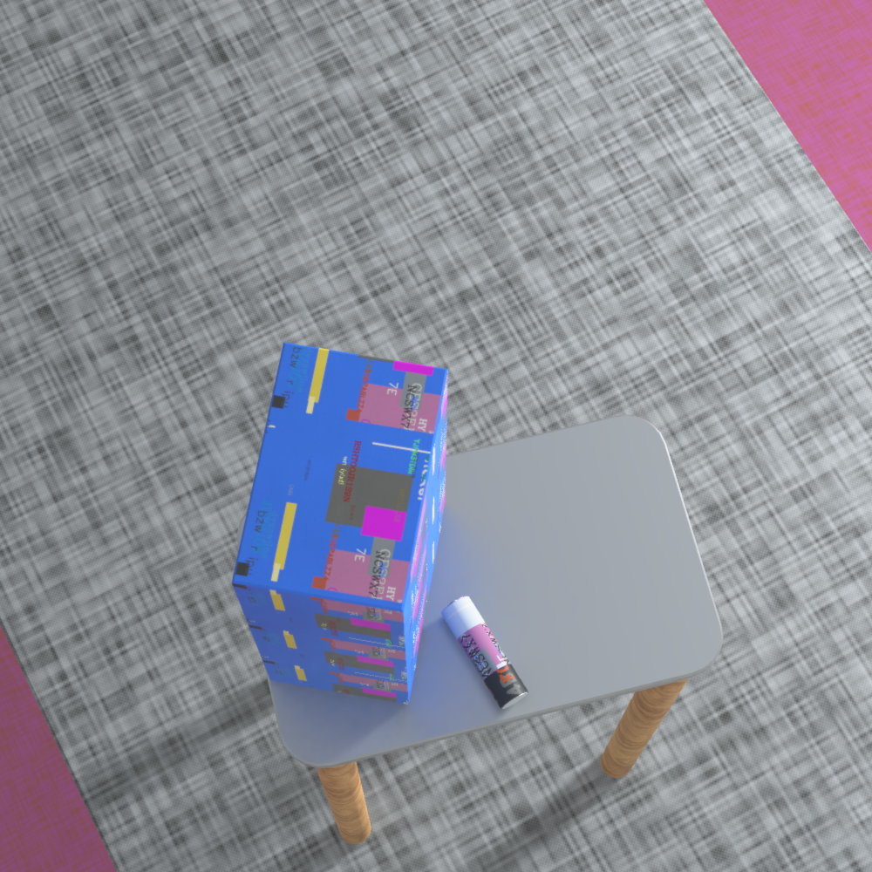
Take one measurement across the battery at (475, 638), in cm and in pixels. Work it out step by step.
Real size ~ 5.2 cm
Opposite edges: (452, 601), (515, 702)
Size in the image = sqrt((515 - 452)**2 + (702 - 601)**2) = 119 px
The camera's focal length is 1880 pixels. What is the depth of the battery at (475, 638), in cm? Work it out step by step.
Distance from the camera = focal length * real size / size in the image = 1880 * 5.2 / 119 = 82.2 cm
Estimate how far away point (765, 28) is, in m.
2.165
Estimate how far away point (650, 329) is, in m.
1.215
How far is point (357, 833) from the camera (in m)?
1.064
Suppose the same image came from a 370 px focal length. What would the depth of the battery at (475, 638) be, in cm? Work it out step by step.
Distance from the camera = focal length * real size / size in the image = 370 * 5.2 / 119 = 16.2 cm
